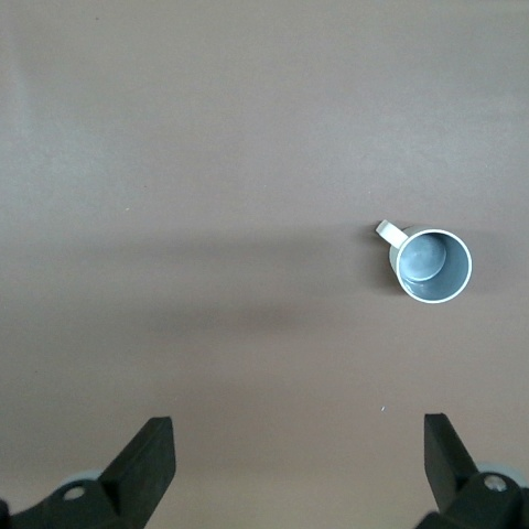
Along the gripper's pointing direction, would the cup located at <430, 259> lie beyond a 0.8 m advance? Return JSON.

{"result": false}

From the hand camera, give the cup located at <430, 259>'s vertical offset from the gripper centerline. Report lengths in metres. Return JSON. Use signs: + is up.

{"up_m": 0.024}

Left or right: which way must the jaws travel to line up with the cup located at <430, 259>? Return JSON.

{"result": "right"}

